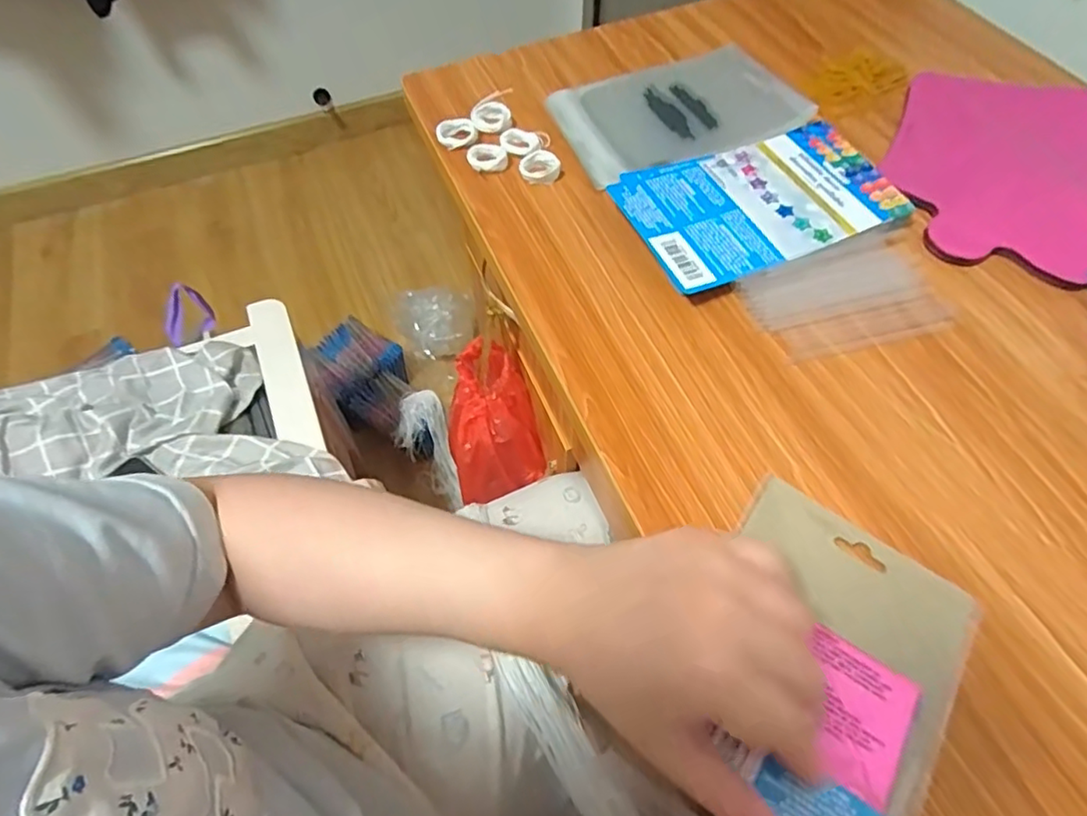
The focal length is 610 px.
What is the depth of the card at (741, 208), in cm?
45.1
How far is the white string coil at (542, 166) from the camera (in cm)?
48.1
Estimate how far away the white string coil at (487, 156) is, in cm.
49.2
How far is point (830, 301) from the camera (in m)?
0.409
